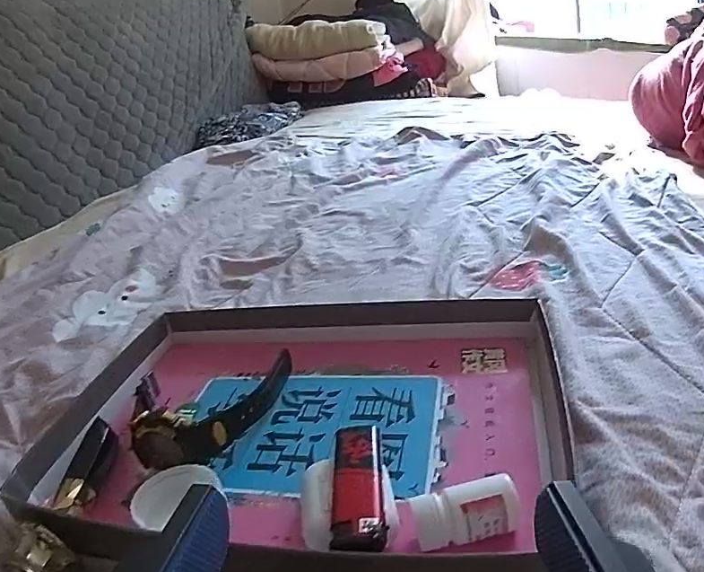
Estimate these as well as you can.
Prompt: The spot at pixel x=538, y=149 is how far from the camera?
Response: ~35.1 in

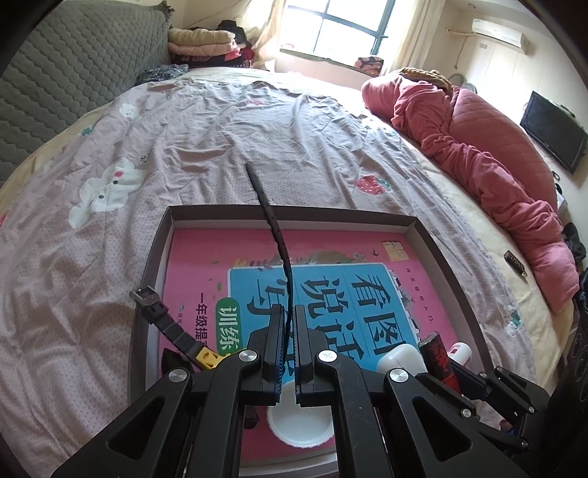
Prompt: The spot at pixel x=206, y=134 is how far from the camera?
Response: ~14.4 in

